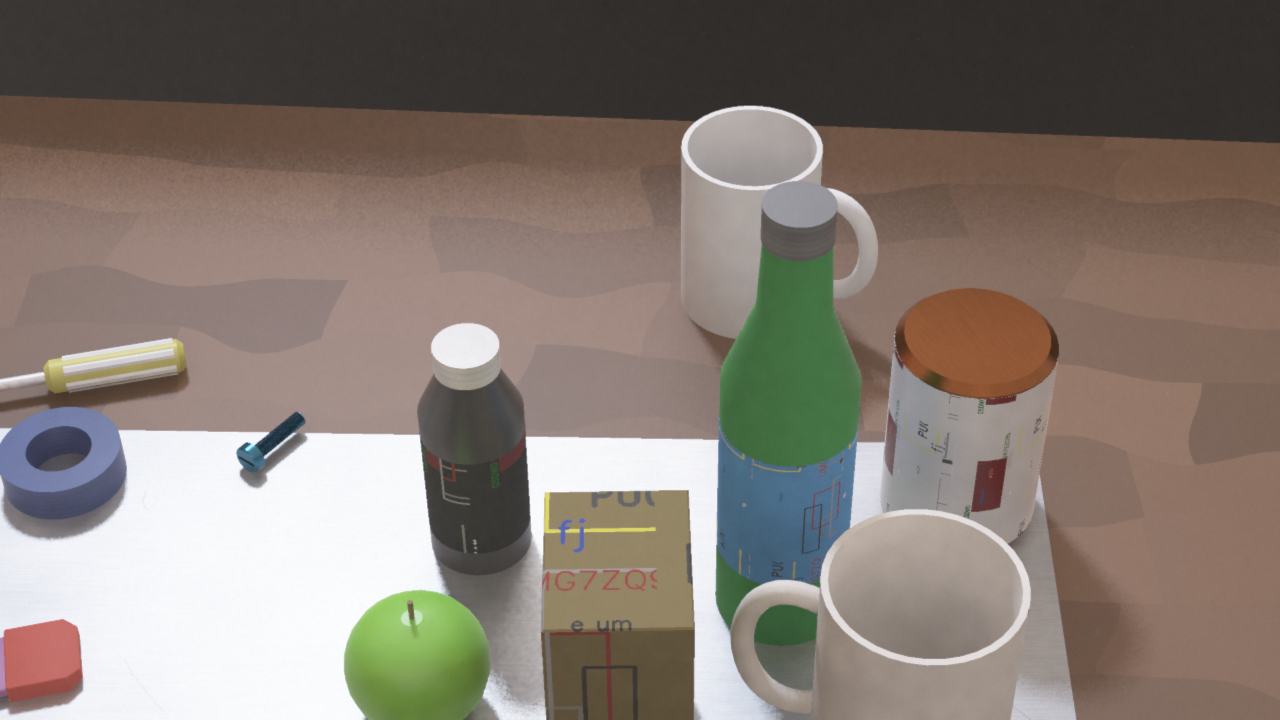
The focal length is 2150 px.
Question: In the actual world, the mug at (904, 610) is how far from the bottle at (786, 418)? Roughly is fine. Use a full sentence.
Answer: The actual distance between the mug at (904, 610) and the bottle at (786, 418) is close to 4 inches.

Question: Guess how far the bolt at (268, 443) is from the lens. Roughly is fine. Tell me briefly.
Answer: The bolt at (268, 443) is at a depth of 42 inches.

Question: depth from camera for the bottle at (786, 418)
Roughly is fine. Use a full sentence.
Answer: From where the picture was taken, the bottle at (786, 418) is about 35 inches away.

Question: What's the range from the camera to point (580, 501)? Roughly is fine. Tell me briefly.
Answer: The camera is separated from point (580, 501) by 34 inches.

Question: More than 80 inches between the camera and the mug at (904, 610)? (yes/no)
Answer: No

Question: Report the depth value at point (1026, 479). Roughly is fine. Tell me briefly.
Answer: Along the camera's viewing axis, point (1026, 479) is 39 inches out.

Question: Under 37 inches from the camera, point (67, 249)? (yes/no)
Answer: No

